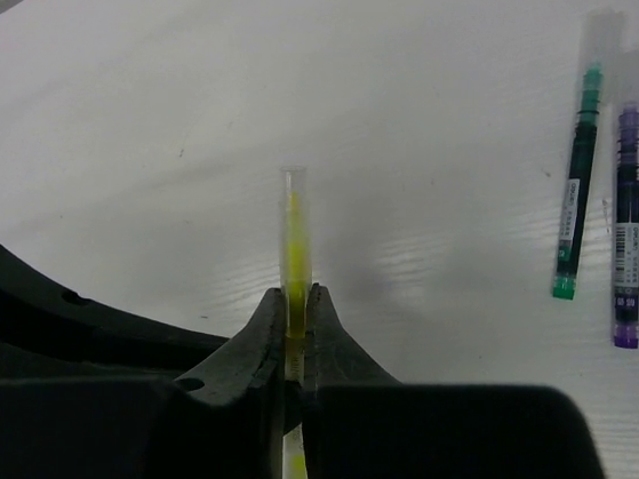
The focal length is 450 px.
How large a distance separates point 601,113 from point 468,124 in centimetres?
6.3

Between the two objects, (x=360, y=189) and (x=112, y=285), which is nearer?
(x=360, y=189)

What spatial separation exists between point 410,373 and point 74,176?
30.6cm

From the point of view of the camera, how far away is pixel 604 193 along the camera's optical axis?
0.711 ft

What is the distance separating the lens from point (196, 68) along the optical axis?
1.063 ft

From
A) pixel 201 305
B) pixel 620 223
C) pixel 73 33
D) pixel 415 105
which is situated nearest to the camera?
pixel 620 223

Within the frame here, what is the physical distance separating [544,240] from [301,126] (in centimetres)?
15.6

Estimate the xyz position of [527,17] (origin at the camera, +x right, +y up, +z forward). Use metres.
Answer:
(0.109, 0.117, 0.236)

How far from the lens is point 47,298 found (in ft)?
0.45

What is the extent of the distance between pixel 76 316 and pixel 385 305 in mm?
165

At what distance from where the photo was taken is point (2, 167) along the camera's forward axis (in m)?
0.41

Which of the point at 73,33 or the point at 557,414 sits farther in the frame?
the point at 73,33

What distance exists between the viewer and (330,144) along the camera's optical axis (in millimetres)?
277

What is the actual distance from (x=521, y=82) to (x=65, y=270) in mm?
355

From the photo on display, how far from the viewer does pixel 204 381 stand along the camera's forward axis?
0.07m

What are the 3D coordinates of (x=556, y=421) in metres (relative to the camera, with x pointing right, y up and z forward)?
(0.018, -0.014, 0.034)

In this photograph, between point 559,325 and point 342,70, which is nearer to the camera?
point 559,325

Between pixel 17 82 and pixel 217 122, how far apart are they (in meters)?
0.24

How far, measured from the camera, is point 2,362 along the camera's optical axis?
4.22 inches

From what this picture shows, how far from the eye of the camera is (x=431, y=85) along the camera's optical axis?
254 millimetres

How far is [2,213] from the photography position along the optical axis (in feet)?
1.32

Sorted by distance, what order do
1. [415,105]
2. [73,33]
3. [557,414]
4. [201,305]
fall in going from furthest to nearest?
[73,33] > [201,305] > [415,105] > [557,414]

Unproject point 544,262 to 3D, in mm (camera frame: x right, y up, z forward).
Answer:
(113, -11, 226)
